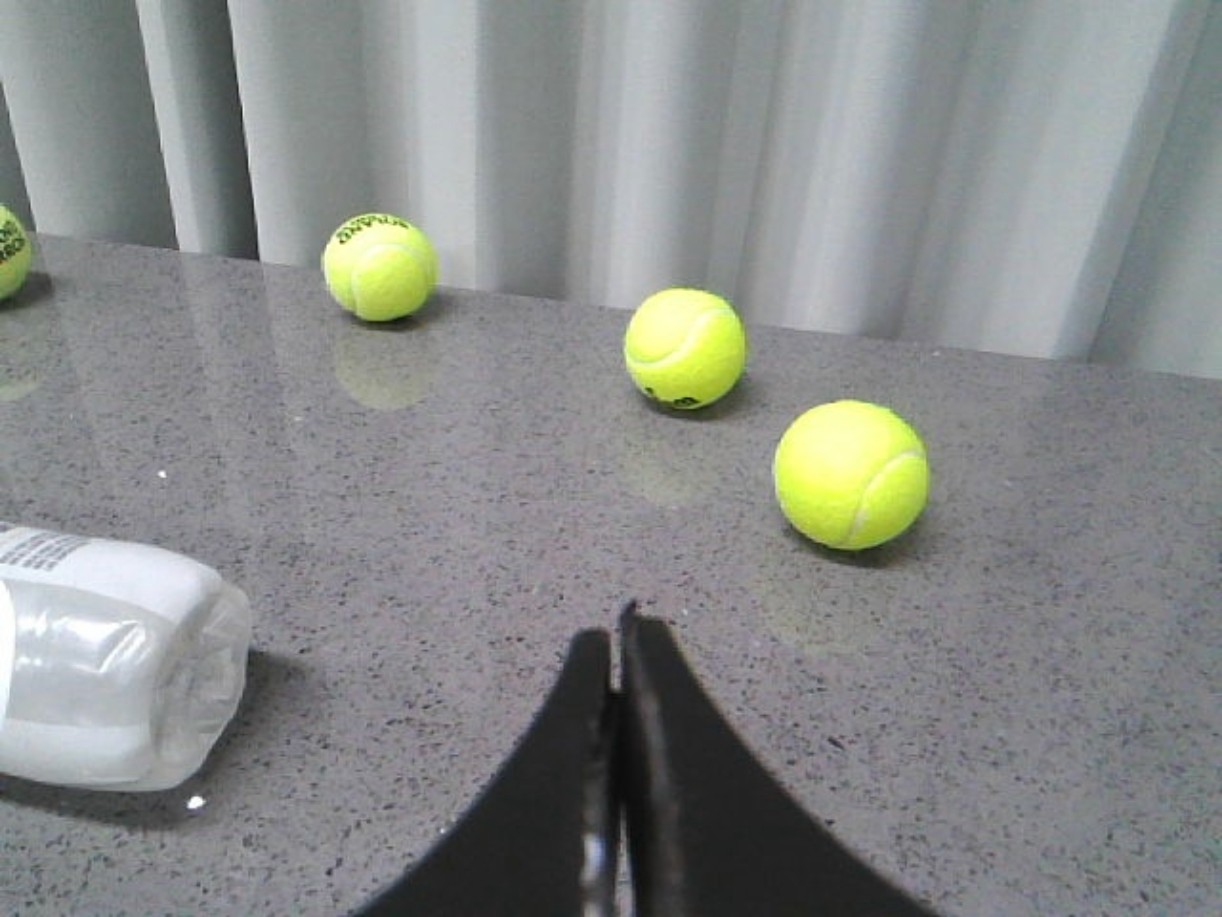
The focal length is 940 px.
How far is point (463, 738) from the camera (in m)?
0.324
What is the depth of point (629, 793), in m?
0.094
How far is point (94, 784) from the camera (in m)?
0.269
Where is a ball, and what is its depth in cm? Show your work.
Pixel: (850, 467)
Endpoints: (774, 475), (928, 475)
Size in the image = 928 - 774 = 154 px
Actual size: about 6.5 cm
Distance from the camera = focal length * actual size / size in the image = 940 * 6.5 / 154 = 39.7 cm
